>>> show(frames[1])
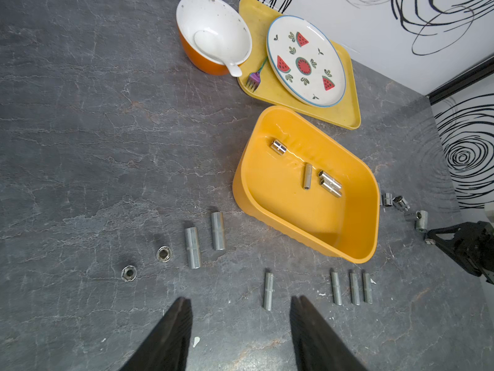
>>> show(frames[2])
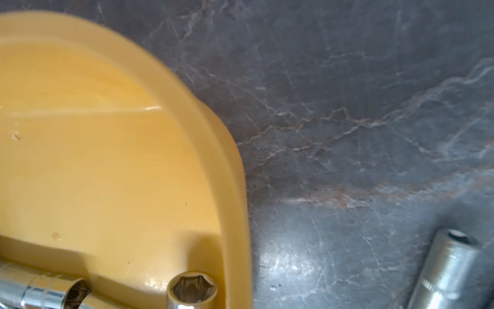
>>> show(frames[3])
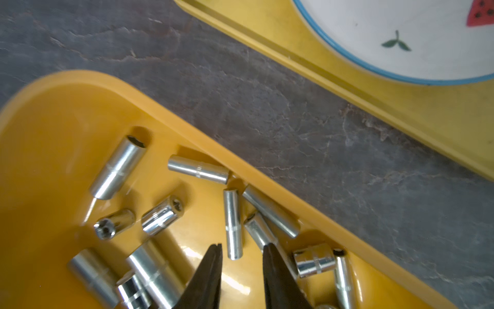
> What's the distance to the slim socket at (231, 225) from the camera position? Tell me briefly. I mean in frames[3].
About 12.4 centimeters from the camera.
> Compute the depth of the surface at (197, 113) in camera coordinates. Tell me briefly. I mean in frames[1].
It's 32.3 centimeters away.
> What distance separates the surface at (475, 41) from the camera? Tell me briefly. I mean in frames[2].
Estimated at 9.8 centimeters.
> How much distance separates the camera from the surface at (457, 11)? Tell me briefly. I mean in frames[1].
Looks like 51.1 centimeters.
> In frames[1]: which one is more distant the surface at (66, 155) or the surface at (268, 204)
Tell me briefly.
The surface at (268, 204) sits farther back.
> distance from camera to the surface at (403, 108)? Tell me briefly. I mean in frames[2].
About 10.6 centimeters.
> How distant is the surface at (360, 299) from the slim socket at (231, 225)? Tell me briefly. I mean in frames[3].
It comes to 10.7 centimeters.
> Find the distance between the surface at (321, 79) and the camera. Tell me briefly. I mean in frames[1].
It's 46.5 centimeters away.
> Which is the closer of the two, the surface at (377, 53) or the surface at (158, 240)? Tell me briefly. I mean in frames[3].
Should be the surface at (377, 53).
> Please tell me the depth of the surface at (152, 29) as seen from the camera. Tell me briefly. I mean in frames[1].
Looks like 32.8 centimeters.
